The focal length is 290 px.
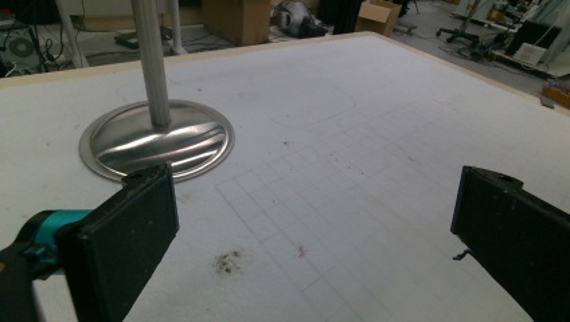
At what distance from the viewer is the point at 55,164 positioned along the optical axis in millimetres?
260

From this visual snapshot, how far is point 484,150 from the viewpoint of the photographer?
1.245 ft

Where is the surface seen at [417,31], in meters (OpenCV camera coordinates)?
(1.573, -1.545, 3.454)

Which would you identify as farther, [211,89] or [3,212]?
[211,89]

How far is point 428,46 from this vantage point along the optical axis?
3.057 m

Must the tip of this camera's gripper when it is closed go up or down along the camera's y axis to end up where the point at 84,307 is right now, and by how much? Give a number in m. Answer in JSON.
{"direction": "down", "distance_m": 0.020}

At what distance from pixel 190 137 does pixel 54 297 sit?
0.562 ft

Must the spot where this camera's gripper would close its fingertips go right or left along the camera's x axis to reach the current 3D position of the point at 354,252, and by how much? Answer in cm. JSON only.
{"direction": "right", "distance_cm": 4.5}

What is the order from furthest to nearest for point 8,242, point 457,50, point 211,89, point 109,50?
point 457,50 > point 109,50 > point 211,89 > point 8,242

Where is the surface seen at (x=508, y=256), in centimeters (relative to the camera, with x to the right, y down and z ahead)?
(5.4, 2.3, 7.1)

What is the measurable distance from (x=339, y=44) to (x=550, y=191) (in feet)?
1.515

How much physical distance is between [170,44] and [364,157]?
2.103m

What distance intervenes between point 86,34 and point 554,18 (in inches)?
160.26

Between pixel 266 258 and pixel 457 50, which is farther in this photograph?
pixel 457 50

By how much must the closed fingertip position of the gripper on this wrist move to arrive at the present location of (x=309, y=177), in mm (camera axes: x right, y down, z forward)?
(15, 9, 178)

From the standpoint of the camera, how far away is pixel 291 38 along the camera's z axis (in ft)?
8.184

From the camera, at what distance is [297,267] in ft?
0.705

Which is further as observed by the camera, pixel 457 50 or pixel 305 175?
pixel 457 50

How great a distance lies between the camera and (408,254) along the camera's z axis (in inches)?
9.33

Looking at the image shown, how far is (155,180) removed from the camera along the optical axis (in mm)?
75

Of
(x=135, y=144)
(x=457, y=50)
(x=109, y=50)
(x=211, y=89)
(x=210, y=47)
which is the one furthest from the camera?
(x=457, y=50)

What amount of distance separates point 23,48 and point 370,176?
1.662 meters

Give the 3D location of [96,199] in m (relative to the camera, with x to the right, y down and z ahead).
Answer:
(-0.155, 0.031, 0.237)

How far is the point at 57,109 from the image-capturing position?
32.5 cm

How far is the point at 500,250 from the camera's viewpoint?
73 mm

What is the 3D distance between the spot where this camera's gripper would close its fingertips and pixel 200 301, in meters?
0.128

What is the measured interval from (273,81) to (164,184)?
0.397 meters
